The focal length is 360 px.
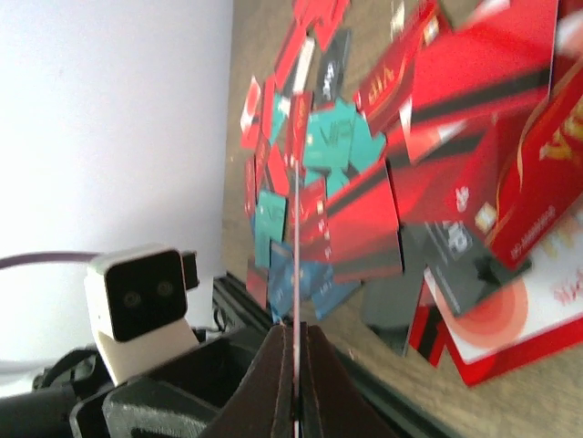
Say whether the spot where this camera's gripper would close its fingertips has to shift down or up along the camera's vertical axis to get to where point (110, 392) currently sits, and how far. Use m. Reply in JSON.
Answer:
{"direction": "down", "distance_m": 0.049}

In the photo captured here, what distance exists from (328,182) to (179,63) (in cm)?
54.7

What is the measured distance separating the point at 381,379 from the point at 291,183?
8.89 inches

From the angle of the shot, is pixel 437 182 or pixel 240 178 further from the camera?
pixel 240 178

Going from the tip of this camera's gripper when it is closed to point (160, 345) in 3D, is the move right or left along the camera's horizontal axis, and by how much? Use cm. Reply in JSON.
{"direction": "left", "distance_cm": 7.1}

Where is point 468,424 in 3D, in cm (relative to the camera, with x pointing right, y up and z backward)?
(9.5, -10.9, -18.7)

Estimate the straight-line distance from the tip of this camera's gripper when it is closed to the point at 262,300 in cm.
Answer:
39.2

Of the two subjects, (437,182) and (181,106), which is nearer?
(437,182)

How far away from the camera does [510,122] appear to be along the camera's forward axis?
167 mm

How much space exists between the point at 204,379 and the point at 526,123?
0.666 ft

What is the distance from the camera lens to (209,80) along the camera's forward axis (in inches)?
29.18

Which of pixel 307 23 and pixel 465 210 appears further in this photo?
pixel 307 23

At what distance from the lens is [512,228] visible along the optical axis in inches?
6.49

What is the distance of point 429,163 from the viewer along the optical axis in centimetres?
21.5

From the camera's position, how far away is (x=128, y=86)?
2.238 ft

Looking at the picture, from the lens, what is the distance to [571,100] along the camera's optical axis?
143 mm

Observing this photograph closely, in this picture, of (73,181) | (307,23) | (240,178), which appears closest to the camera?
(307,23)

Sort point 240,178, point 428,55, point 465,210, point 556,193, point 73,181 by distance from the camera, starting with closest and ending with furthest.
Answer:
point 556,193
point 465,210
point 428,55
point 240,178
point 73,181

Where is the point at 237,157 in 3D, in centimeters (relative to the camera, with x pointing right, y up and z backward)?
(-9.2, 10.7, -62.3)

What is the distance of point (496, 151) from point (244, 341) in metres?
0.16

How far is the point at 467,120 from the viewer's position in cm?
19.0

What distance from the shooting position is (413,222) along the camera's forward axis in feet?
0.74

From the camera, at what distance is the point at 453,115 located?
0.20 m

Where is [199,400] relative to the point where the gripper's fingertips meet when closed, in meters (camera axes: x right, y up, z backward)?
(-0.038, -0.039, -0.048)

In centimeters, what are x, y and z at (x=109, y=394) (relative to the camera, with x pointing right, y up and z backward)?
(-7.9, -7.7, -15.5)

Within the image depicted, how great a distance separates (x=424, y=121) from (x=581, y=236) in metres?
0.11

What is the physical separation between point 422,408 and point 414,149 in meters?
0.16
